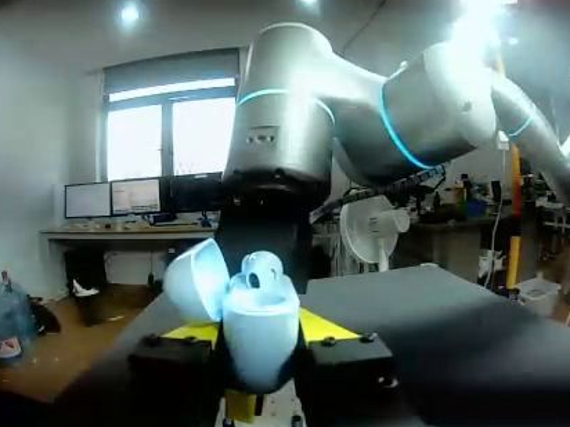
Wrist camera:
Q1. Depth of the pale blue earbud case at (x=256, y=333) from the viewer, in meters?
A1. 0.088 m

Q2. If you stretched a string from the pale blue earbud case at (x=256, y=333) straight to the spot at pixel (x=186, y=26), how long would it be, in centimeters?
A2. 291.0 cm

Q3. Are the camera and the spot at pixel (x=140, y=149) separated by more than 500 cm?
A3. no

